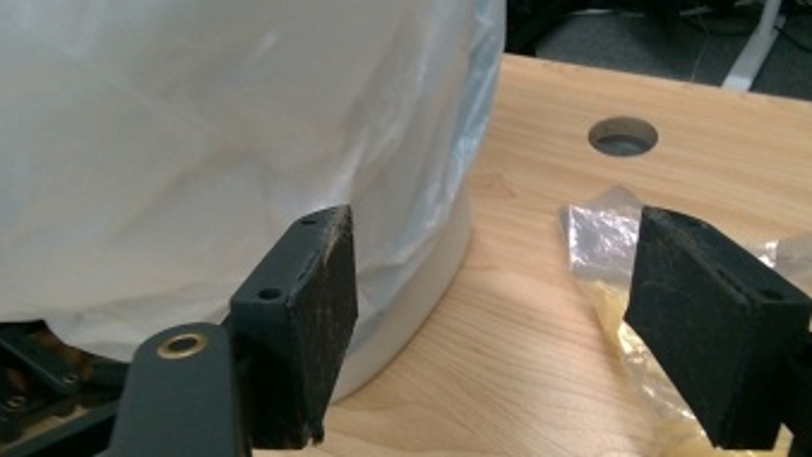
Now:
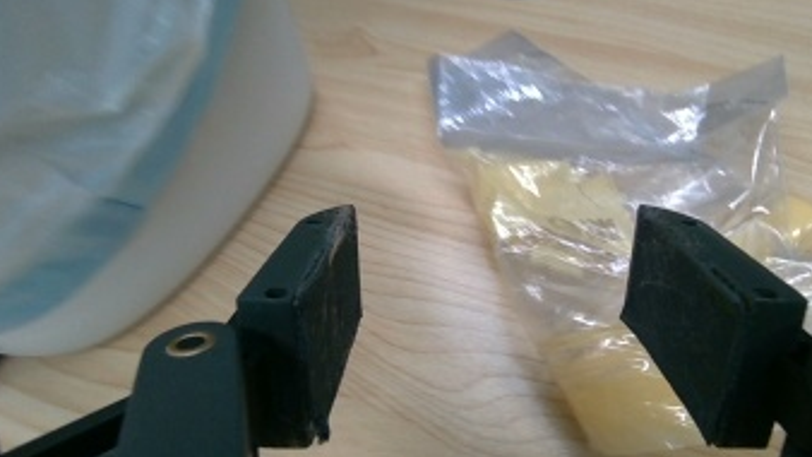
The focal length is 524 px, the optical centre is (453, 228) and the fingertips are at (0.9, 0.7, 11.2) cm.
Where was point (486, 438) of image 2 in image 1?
out of view
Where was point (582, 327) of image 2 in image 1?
[686, 419]
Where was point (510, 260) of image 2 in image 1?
[632, 368]
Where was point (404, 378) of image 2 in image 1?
[551, 446]
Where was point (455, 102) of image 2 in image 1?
[581, 242]
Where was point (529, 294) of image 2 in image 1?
[647, 393]
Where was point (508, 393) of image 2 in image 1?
out of view
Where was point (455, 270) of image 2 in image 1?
[586, 370]
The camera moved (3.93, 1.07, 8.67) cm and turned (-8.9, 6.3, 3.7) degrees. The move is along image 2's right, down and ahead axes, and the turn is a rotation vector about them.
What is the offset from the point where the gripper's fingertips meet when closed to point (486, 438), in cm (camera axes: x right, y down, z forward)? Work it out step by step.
Same point in image 1: out of view, so can't triangulate
Depth ~ 15.7 cm
Right of the camera = (x - centre x) * depth / focal length = (486 - 453) * 15.7 / 524 = 1.0 cm
Down from the camera = (y - centre y) * depth / focal length = (438 - 228) * 15.7 / 524 = 6.3 cm
Offset = (right, down, depth) - fingertips = (1.0, 6.3, 15.7) - (0.9, 0.7, 11.2) = (0.1, 5.6, 4.5) cm
Between the fingers? no
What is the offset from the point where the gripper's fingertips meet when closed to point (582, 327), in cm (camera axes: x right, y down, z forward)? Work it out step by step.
Same point in image 1: (686, 419)
Lens distortion: small
Without the rotation = (686, 419) rotated by (8.9, -6.3, -3.7) degrees = (621, 313)
Disparity in x = 621 - 582 = 39 px
Pixels from centre = 621 - 453 = 168 px
Depth = (focal length * move right - pixels from centre * move ahead) / disparity = (524 * 3.93 - 168 * 8.67) / 39 = (2059.32 - 1456.56) / 39 = 602.76 / 39 = 15.5 cm
Right of the camera = (x - centre x) * depth / focal length = (582 - 453) * 15.5 / 524 = 3.8 cm
Down from the camera = (y - centre y) * depth / focal length = (327 - 228) * 15.5 / 524 = 2.9 cm
Offset = (right, down, depth) - fingertips = (3.8, 2.9, 15.5) - (0.9, 0.7, 11.2) = (2.9, 2.2, 4.3) cm
Between the fingers? no
